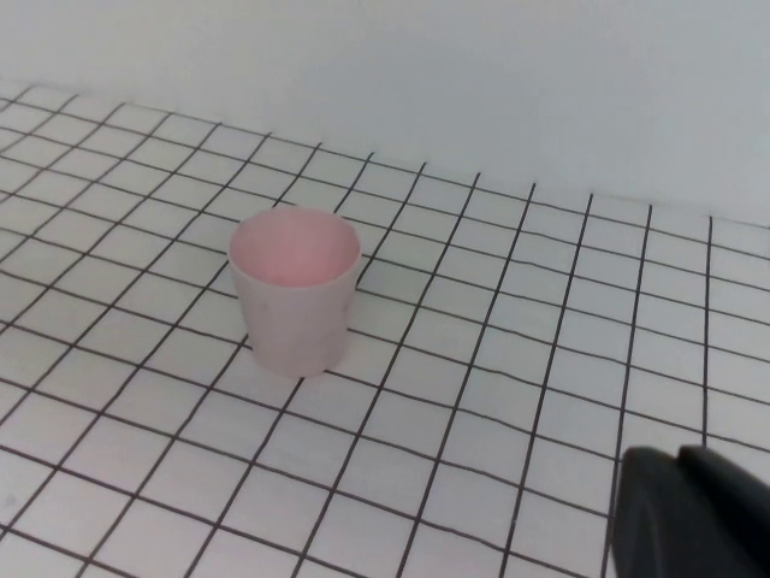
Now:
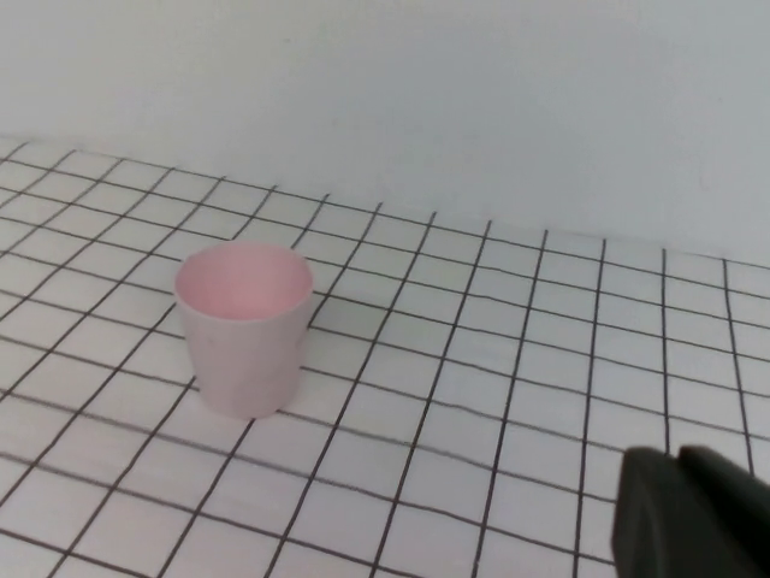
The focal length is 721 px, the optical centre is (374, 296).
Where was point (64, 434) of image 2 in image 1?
[127, 386]
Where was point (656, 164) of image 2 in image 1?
[706, 132]
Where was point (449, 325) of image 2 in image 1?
[491, 291]
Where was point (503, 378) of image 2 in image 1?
[544, 346]
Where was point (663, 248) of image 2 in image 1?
[708, 217]
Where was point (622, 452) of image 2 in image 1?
[657, 420]
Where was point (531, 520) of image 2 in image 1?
[566, 483]
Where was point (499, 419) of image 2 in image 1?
[539, 386]
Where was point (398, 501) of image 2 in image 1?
[440, 460]
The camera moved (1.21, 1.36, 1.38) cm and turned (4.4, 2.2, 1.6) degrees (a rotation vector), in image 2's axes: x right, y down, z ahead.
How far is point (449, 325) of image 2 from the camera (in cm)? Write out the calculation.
Same point in image 1: (491, 291)
Lens distortion: small
Corrected for the turn = (491, 291) rotated by (-4.4, -2.2, -1.6) degrees = (464, 343)
Disparity in y = 343 - 325 = 18 px
Pixels from centre = 343 - 296 = 47 px
Depth = (focal length * move down - pixels from centre * move ahead) / disparity = (721 * 1.36 - 47 * 1.38) / 18 = (980.56 - 64.86) / 18 = 915.7 / 18 = 50.9 cm
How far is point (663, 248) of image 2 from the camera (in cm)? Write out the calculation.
Same point in image 1: (708, 217)
Lens distortion: small
Corrected for the turn = (708, 217) rotated by (-4.4, -2.2, -1.6) degrees = (672, 265)
Disparity in y = 265 - 248 = 17 px
Pixels from centre = 265 - 296 = -31 px
Depth = (focal length * move down - pixels from centre * move ahead) / disparity = (721 * 1.36 - (-31) * 1.38) / 17 = (980.56 - (-42.78)) / 17 = 1023.34 / 17 = 60.2 cm
